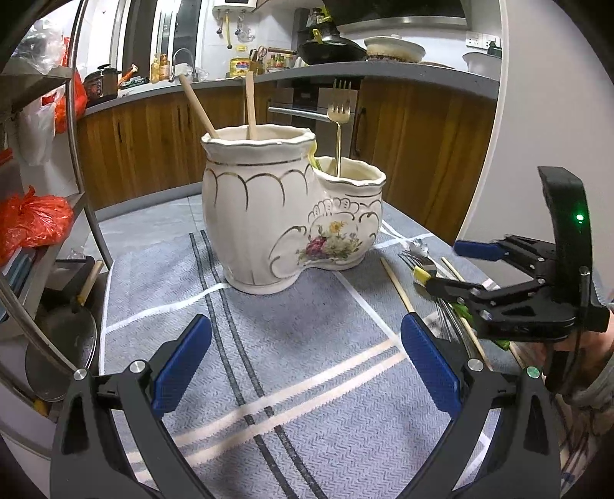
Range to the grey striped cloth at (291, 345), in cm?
17.0 cm
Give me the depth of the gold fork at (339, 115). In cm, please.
24.2 cm
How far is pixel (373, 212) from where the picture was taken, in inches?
8.0 in
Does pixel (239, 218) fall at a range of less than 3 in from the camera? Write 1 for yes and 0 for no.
0
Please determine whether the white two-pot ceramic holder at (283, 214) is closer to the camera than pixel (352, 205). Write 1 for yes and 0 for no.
1
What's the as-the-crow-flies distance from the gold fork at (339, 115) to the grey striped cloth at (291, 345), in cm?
24.7 cm
